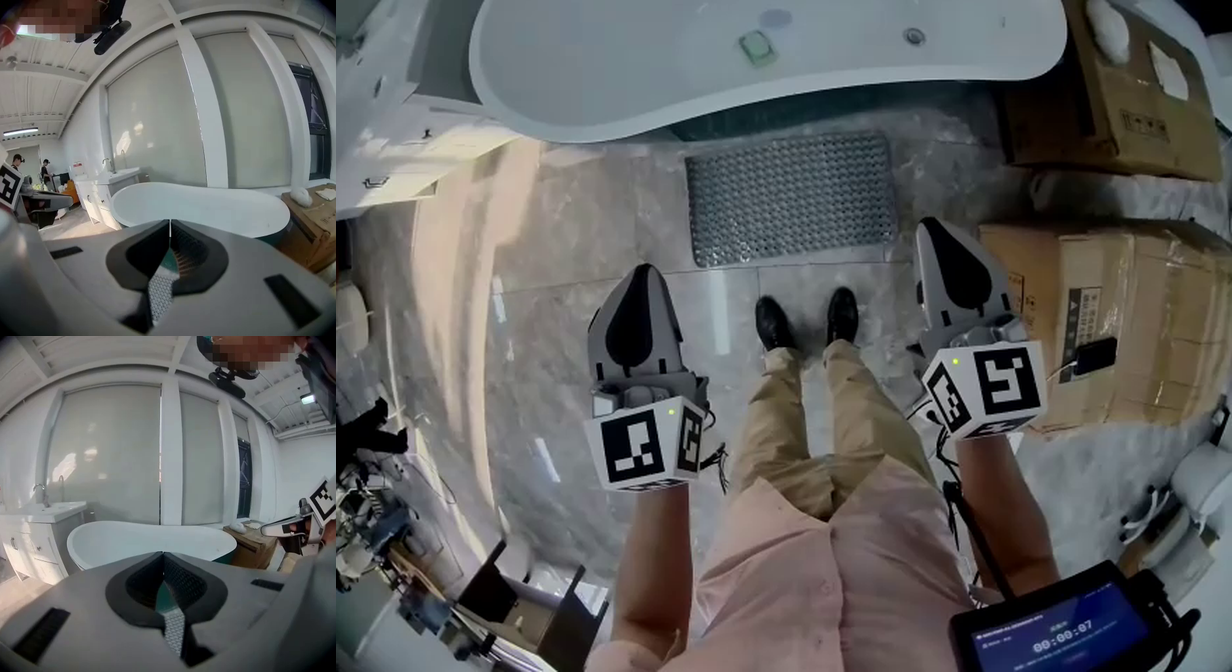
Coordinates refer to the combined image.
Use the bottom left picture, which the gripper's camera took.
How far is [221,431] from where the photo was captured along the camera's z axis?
4.324 feet

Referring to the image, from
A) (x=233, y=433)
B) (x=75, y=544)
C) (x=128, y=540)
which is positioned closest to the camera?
(x=75, y=544)

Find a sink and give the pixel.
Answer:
(53, 511)

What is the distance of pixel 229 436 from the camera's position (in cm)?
122.3

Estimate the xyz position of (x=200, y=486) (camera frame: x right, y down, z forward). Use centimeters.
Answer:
(45.4, -23.7, 132.2)

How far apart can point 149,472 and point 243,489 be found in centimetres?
188.3

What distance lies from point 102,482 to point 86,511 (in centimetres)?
38.8

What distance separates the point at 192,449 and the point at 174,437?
1.064 ft

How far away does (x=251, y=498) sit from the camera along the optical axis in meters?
1.717

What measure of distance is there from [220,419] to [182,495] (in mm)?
1484

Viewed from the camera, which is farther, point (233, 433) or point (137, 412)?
point (233, 433)

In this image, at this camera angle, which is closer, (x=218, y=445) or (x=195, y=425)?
(x=195, y=425)

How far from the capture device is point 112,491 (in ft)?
3.375

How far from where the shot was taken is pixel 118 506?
3.512 feet

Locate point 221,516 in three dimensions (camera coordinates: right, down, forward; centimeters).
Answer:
(85.6, 19.4, 149.2)

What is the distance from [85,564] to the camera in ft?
0.955

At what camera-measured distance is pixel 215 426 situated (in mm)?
1272

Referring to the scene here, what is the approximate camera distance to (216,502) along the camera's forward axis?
56.30 inches
